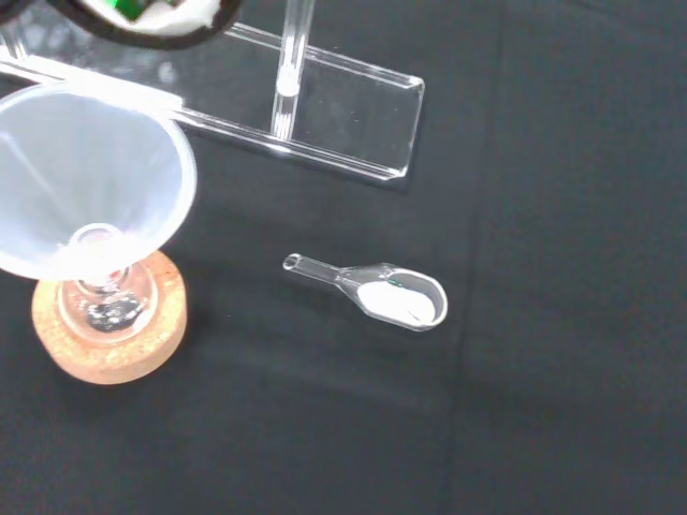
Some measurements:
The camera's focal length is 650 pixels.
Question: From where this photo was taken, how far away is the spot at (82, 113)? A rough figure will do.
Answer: Approximately 28 cm.

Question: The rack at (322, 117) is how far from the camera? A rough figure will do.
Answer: Approximately 49 cm.

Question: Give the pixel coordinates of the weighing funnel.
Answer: (393, 293)

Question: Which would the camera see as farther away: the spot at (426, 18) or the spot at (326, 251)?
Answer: The spot at (426, 18).

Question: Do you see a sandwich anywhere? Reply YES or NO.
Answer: NO.

